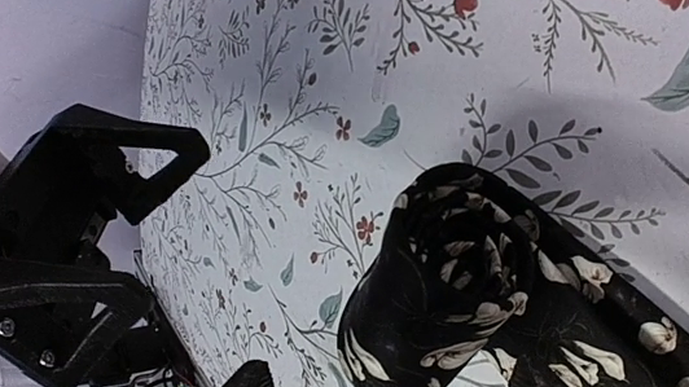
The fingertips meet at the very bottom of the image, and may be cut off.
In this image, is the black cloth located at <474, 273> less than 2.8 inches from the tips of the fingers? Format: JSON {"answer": true}
